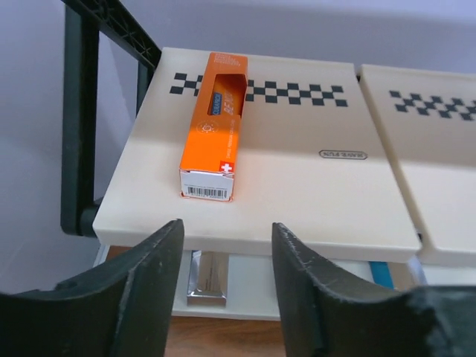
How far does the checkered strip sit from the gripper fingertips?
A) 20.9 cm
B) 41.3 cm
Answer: A)
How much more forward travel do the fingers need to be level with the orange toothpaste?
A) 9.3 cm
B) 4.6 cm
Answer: A)
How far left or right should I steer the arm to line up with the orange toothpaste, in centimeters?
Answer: 1.2 cm left
